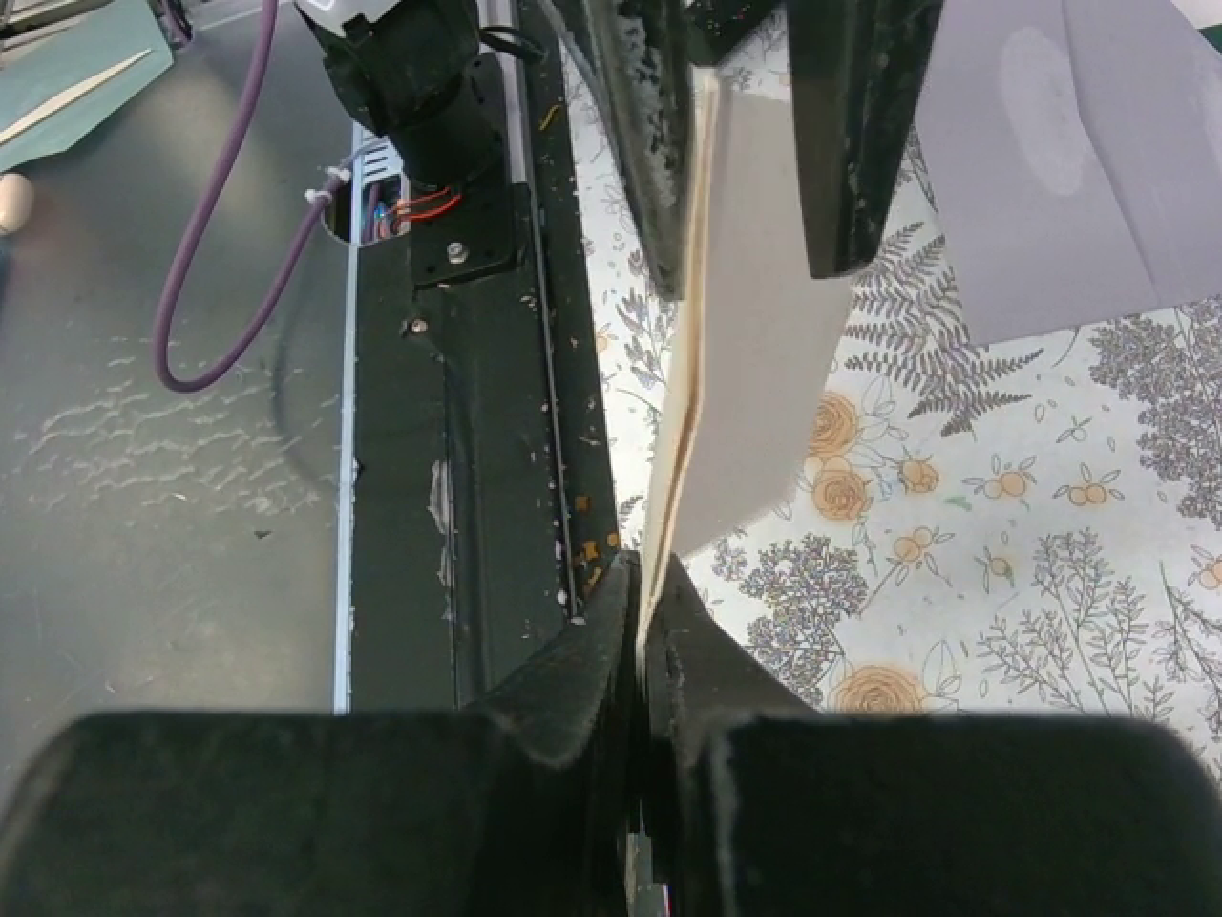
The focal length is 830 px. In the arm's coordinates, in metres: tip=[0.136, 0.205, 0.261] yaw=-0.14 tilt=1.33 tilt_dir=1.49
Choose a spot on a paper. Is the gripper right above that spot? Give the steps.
Paper: at (1083, 96)
Going straight down, the gripper lands at: (774, 747)
Offset right in the picture ~ 0.191 m
Offset up in the picture ~ 0.324 m
Picture right, in the arm's axes = (cos(yaw), sin(yaw)) = (cos(-0.14), sin(-0.14)) = (0.990, -0.140)
Picture up, in the arm's axes = (-sin(yaw), cos(yaw)) = (0.140, 0.990)
Move = offset right * picture right + offset up * picture up = 0.191 * (0.990, -0.140) + 0.324 * (0.140, 0.990) = (0.234, 0.294) m
New position = tip + move = (0.136, 0.205) + (0.234, 0.294) = (0.370, 0.499) m
Length of the move = sqrt(0.234**2 + 0.294**2) = 0.376 m
Lined up (within 0.02 m)? 0.376 >= 0.02, so no
